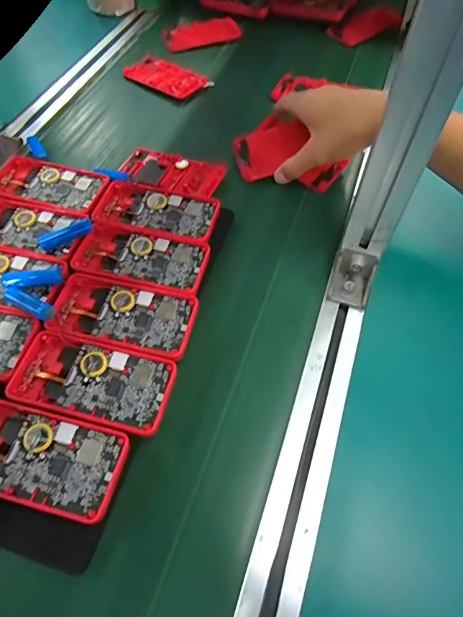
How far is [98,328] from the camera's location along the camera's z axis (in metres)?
0.360

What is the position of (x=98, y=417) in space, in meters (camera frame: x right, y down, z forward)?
(-0.101, 0.083, 0.317)

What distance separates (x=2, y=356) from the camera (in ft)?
1.141

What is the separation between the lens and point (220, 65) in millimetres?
642

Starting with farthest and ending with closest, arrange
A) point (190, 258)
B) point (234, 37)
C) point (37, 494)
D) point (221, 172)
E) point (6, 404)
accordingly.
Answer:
point (234, 37)
point (221, 172)
point (190, 258)
point (6, 404)
point (37, 494)

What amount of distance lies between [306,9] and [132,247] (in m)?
0.565

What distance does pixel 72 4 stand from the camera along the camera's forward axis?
2.438 feet

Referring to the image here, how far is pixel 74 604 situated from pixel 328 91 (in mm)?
495

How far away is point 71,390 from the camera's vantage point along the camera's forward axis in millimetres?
329

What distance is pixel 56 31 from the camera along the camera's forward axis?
0.735 meters

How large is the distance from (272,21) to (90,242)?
0.547 meters

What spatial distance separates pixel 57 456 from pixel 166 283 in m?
0.168

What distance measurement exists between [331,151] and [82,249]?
268mm

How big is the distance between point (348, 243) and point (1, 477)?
33.6 centimetres

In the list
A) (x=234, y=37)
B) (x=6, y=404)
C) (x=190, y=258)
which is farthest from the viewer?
(x=234, y=37)

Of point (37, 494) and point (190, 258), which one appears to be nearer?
point (37, 494)

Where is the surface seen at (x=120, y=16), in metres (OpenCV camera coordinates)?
(-0.189, -0.496, 0.710)

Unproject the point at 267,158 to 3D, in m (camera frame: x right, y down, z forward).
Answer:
(0.042, -0.175, 0.487)

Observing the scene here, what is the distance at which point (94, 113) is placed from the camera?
58.3 cm

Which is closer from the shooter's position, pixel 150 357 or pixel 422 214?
pixel 150 357

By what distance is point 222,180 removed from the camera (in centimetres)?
48.9

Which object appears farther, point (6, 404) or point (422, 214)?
point (422, 214)

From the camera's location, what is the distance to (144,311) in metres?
0.370
